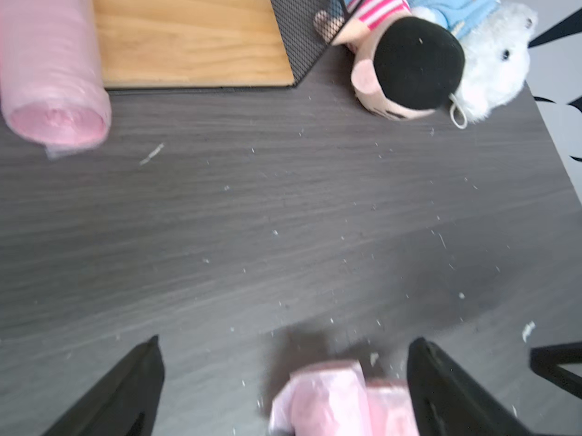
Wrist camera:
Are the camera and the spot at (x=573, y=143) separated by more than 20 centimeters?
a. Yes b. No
a
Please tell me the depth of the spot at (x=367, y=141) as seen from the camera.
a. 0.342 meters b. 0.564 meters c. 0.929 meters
a
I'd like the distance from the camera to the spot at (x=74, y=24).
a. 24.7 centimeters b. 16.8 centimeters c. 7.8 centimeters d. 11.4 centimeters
b
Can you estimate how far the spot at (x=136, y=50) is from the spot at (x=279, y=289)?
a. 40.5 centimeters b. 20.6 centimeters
b
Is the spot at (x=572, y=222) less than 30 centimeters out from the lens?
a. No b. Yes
a
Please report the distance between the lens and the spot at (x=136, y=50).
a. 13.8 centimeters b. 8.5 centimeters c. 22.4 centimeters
c
